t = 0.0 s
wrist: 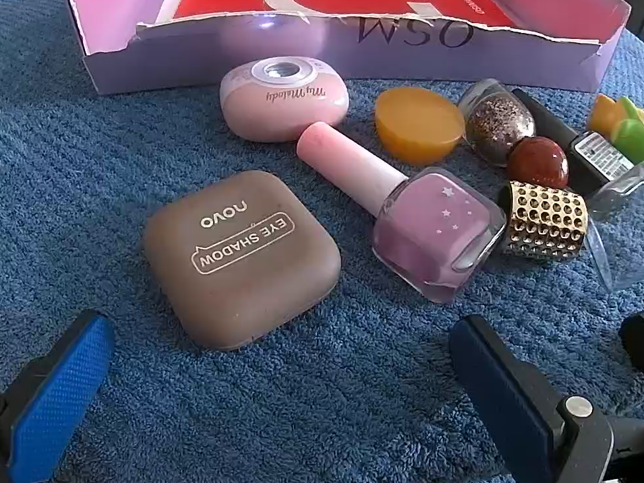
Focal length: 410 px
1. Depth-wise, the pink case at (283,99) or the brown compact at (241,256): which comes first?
The brown compact.
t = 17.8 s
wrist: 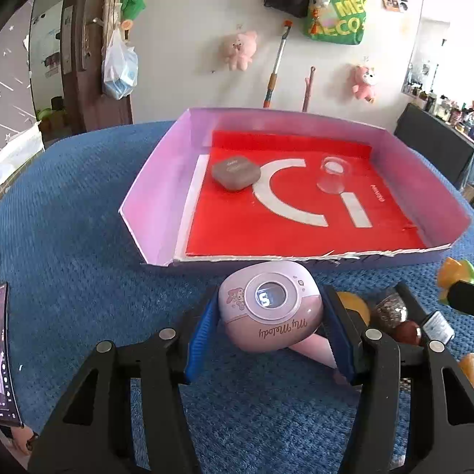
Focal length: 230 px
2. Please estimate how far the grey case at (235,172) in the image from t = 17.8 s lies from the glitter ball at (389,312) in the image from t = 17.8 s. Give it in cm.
~21.0 centimeters.
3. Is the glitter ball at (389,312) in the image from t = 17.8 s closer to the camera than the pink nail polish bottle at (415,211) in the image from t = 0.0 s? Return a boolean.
False
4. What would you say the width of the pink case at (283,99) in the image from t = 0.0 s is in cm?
~5.0 centimeters.
